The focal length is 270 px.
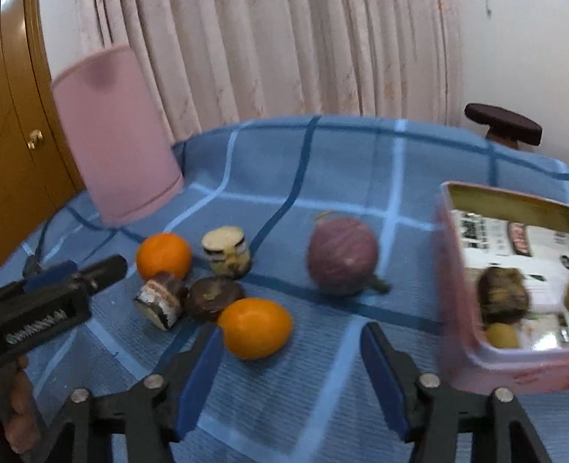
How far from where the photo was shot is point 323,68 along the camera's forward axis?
1115mm

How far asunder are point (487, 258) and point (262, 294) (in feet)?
0.59

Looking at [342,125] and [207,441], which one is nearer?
[207,441]

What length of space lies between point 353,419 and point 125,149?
341mm

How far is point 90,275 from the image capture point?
0.429 feet

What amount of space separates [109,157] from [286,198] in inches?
8.63

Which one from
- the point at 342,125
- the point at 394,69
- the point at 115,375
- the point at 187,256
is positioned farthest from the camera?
the point at 394,69

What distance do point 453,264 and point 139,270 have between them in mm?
223

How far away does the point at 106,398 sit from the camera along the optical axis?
0.196 feet

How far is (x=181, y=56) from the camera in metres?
0.75

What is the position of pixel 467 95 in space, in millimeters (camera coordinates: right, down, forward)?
(1558, -1226, 1737)

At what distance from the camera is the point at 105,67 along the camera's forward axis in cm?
21.6

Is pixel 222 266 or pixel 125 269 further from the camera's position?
pixel 222 266

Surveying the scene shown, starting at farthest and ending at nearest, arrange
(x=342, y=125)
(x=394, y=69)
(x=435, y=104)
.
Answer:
(x=435, y=104), (x=394, y=69), (x=342, y=125)

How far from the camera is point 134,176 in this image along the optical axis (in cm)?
29.4

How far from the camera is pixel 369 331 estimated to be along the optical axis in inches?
3.94

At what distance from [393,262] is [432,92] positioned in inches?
79.30

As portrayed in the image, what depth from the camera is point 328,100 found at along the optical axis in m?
1.22

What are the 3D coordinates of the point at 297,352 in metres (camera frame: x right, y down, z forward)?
(0.008, 0.069, 0.144)

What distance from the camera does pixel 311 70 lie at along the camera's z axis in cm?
107.8

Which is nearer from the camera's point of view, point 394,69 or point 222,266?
point 222,266

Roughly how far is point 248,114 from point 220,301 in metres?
1.03

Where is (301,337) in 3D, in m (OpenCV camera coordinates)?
(0.010, 0.063, 0.152)
